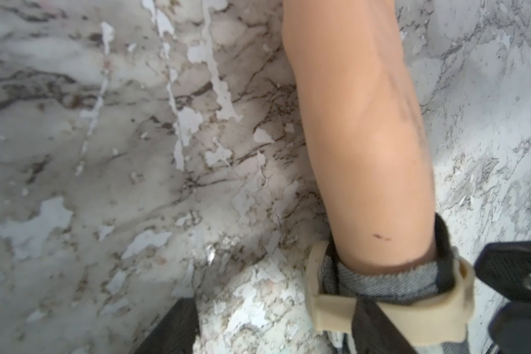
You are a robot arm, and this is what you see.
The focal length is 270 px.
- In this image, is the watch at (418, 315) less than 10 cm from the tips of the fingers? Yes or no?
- yes
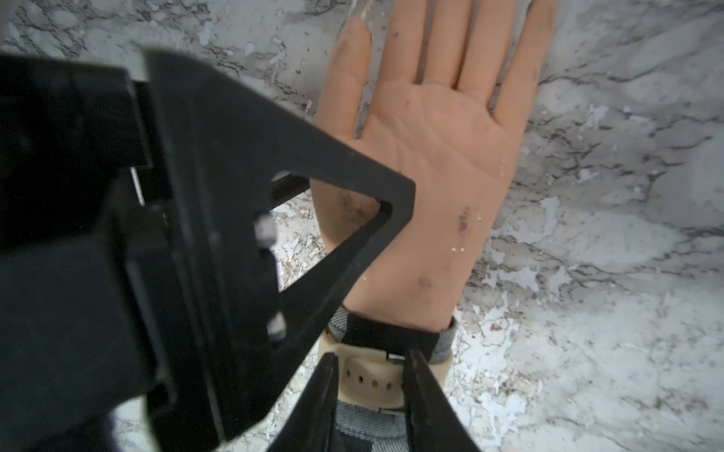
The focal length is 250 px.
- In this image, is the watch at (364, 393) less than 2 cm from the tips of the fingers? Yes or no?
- yes
